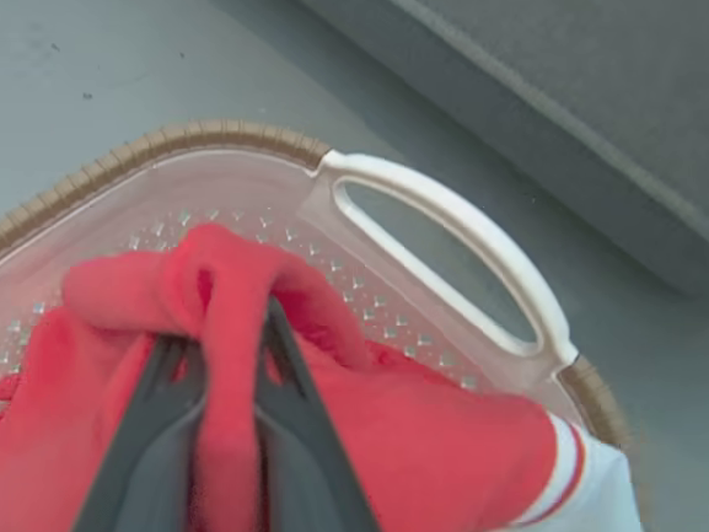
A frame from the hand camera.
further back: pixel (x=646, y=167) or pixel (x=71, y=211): pixel (x=646, y=167)
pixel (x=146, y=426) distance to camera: 2.8 inches
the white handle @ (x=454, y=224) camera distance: 8.6 inches
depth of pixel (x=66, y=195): 8.0 inches
